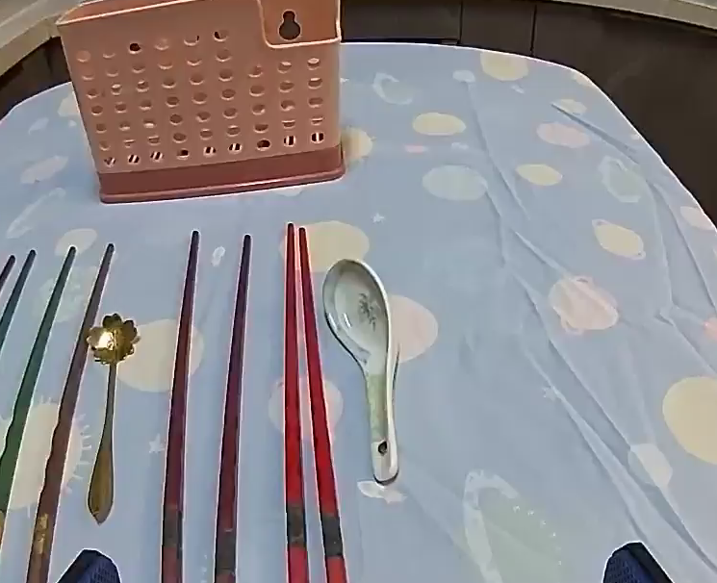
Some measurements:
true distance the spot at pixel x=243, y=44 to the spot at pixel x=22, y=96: 0.646 meters
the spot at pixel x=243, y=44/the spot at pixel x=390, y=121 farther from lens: the spot at pixel x=390, y=121
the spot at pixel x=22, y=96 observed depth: 0.794 meters
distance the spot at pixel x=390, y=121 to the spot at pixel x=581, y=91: 0.226 meters
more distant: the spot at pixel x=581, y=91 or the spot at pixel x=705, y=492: the spot at pixel x=581, y=91
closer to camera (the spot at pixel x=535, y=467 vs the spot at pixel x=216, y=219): the spot at pixel x=535, y=467
